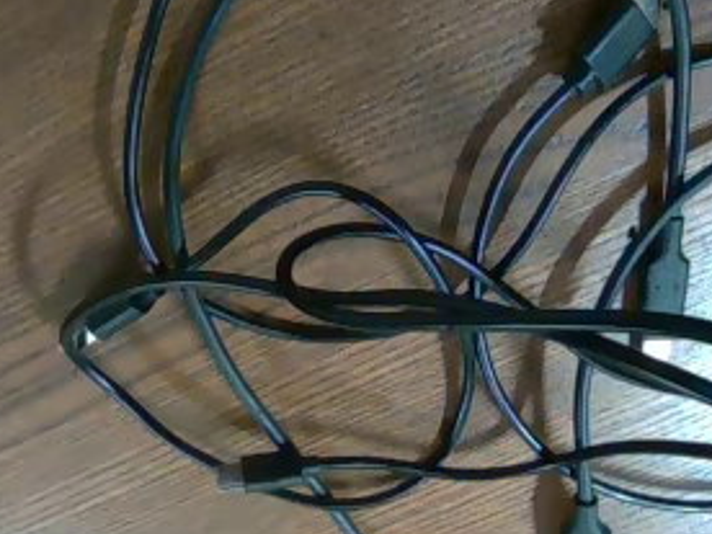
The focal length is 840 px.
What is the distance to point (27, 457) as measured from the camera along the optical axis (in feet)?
0.786

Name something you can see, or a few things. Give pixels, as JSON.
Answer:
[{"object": "cables", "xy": [416, 310]}]

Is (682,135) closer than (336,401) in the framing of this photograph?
Yes

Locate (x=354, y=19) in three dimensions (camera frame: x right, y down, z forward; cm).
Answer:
(0.0, -6.0, 20.5)

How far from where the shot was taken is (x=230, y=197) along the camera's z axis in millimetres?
218

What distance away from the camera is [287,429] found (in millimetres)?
238

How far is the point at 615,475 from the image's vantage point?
0.245 m

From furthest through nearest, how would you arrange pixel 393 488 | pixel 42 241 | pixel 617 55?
pixel 393 488
pixel 42 241
pixel 617 55

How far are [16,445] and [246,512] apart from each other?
0.069 meters

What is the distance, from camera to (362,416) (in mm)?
237

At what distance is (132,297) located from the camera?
21.8 centimetres

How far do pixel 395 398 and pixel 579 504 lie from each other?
61mm

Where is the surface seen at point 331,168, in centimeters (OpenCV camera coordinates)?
(-0.6, -2.5, 21.6)

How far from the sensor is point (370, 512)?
247 millimetres

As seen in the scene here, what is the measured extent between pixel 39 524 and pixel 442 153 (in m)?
0.161

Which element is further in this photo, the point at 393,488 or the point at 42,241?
the point at 393,488

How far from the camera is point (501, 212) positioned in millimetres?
220

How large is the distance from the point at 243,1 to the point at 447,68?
5.2 cm
